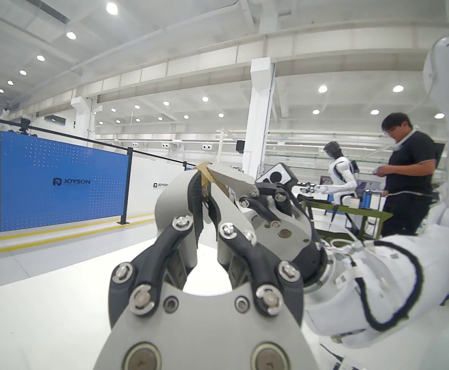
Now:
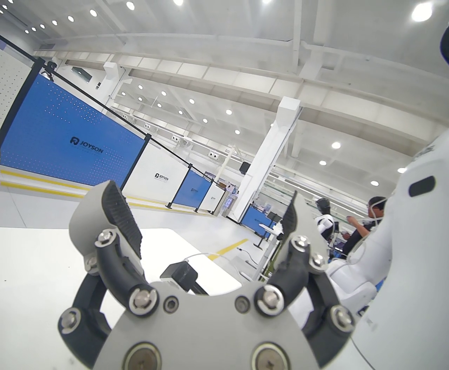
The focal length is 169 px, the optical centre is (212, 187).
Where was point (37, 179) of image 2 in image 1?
[38, 232]
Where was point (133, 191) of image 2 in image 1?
[138, 209]
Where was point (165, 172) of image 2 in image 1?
[162, 178]
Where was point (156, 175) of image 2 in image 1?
[154, 185]
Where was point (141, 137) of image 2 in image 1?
[123, 153]
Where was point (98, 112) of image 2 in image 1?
[74, 146]
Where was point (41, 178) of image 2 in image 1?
[42, 230]
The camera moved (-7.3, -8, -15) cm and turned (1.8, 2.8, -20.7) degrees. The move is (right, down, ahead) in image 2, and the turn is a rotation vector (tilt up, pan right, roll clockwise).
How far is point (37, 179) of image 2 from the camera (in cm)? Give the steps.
Same point in image 1: (38, 232)
Lens distortion: too large to triangulate
Estimated depth ≈ 169.3 cm
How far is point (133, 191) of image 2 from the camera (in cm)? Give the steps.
Same point in image 1: (138, 209)
Lens distortion: small
With the camera's turn undone = (138, 209) rotated by (-1.8, -2.8, 20.7) degrees = (124, 185)
Disparity in x = 124 − 133 = -9 px, too small to triangulate
Estimated depth ≈ 288.8 cm
